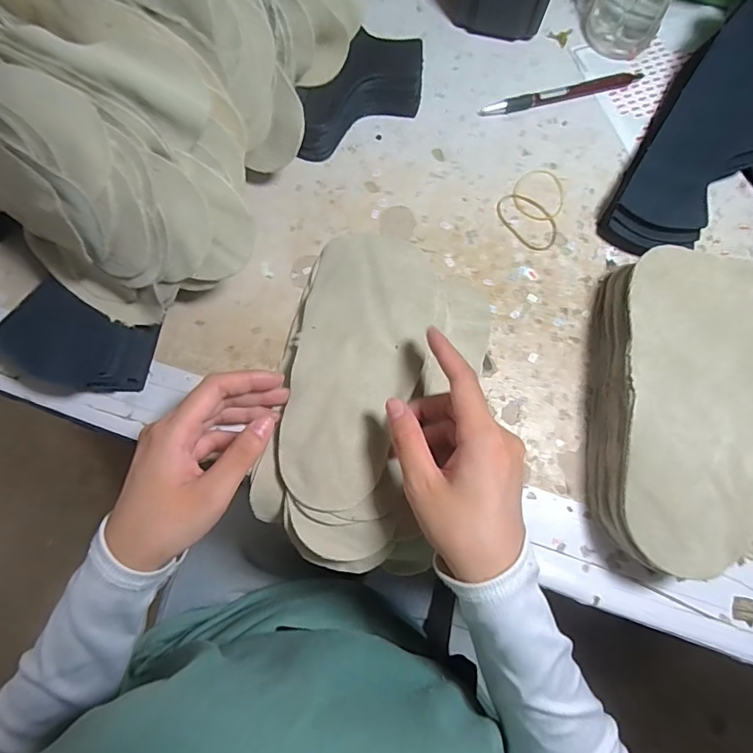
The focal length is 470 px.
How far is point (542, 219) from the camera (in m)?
0.378
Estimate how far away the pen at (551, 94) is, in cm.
40.9
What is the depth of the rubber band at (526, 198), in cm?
38.8
